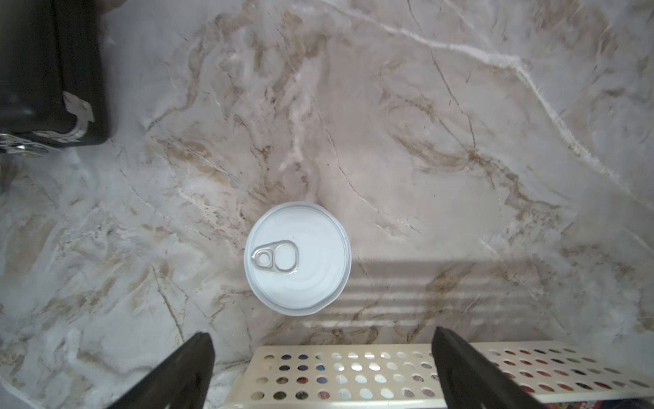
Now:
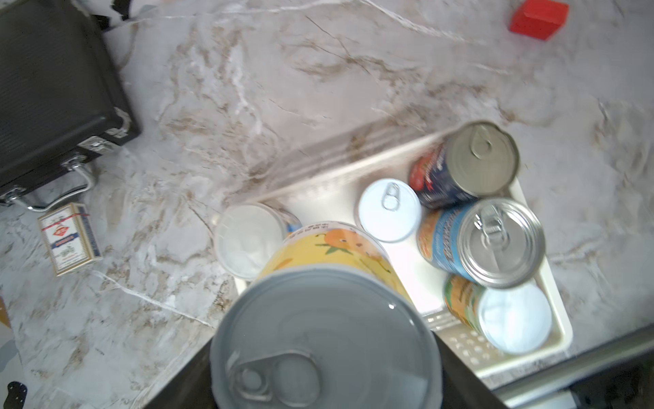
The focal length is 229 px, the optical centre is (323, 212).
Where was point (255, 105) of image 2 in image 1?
[313, 166]
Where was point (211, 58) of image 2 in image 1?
[266, 61]
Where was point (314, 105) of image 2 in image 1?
[402, 203]
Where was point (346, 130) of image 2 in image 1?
[435, 259]
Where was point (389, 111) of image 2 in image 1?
[502, 255]
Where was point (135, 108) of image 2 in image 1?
[111, 90]
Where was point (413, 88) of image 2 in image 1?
[544, 234]
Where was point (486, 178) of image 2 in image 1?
out of view
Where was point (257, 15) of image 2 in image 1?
[360, 25]
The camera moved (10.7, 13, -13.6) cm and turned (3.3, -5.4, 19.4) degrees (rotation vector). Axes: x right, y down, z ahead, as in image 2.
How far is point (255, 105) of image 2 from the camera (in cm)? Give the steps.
Match in image 1: (313, 166)
Lens distortion: small, but non-square pixels can throw off triangulation
Depth by eye ≈ 36.0 cm
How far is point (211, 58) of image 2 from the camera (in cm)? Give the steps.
Match in image 1: (266, 61)
Lens distortion: small, but non-square pixels can throw off triangulation
Depth by eye ≈ 36.8 cm
